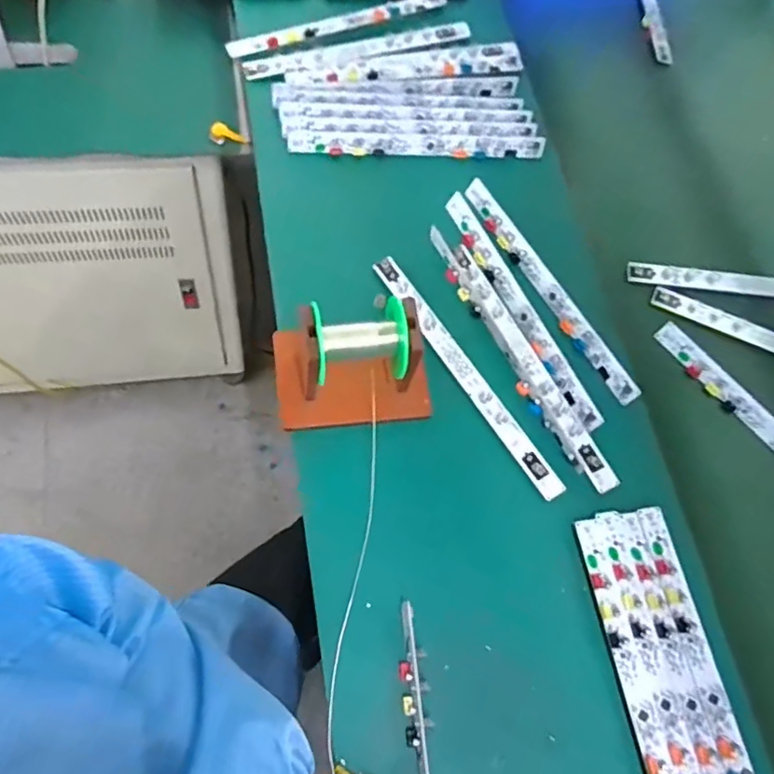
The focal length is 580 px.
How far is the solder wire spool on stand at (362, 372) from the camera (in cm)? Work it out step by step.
Edge pixels: (274, 363), (424, 363)
Actual size ~ 13.1 cm
Apparent size = 424 - 274 = 150 px
Depth = focal length * actual size / apparent size = 580 * 13.1 / 150 = 50.7 cm
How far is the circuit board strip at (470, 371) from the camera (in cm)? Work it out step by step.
Edge pixels: (380, 260), (558, 497)
Actual size ~ 28.6 cm
Apparent size = sqrt((558 - 380)**2 + (497 - 260)**2) = 296 px
Depth = focal length * actual size / apparent size = 580 * 28.6 / 296 = 56.0 cm
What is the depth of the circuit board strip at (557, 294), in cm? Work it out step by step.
Edge pixels: (469, 186), (633, 401)
Actual size ~ 28.1 cm
Apparent size = sqrt((633 - 469)**2 + (401 - 186)**2) = 270 px
Depth = focal length * actual size / apparent size = 580 * 28.1 / 270 = 60.4 cm
